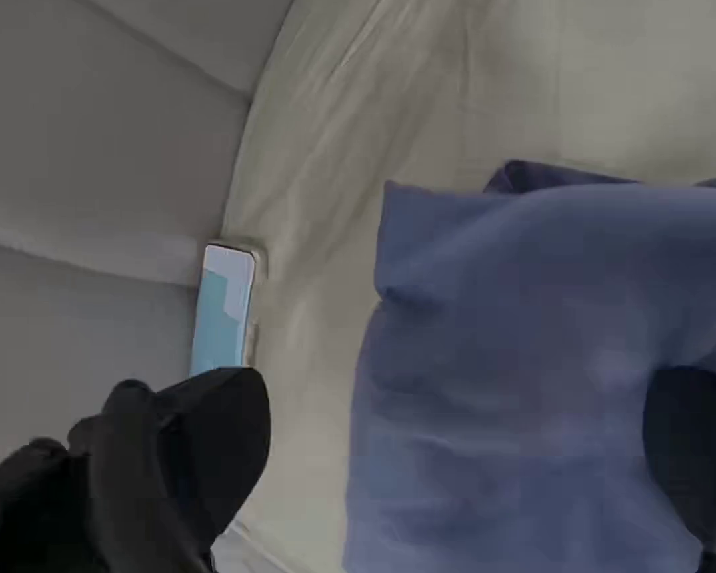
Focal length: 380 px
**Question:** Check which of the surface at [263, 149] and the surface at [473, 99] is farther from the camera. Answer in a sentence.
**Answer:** The farther one is the surface at [263, 149].

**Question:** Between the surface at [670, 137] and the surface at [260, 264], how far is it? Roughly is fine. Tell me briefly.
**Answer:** Estimated: 227 millimeters.

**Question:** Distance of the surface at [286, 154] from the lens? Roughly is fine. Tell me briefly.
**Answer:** Close to 241 millimeters.

